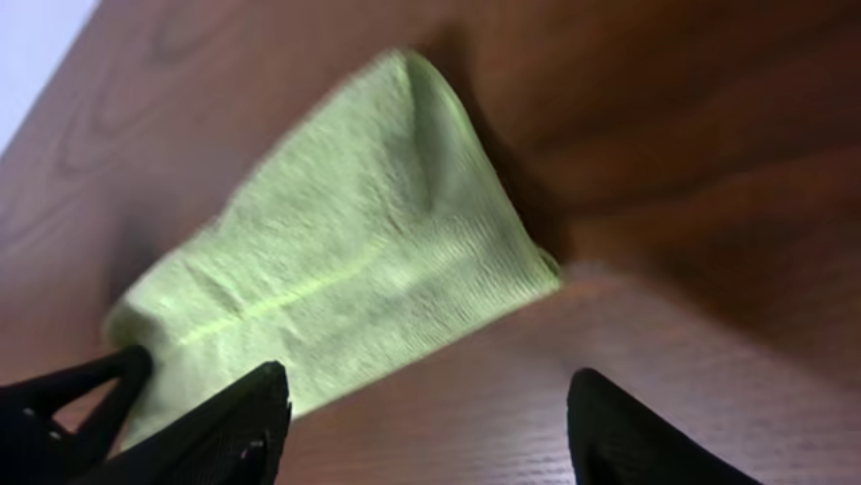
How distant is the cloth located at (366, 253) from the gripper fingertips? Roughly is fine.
approx. 0.09 m
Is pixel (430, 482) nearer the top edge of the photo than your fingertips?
no
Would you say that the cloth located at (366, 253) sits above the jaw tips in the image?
yes
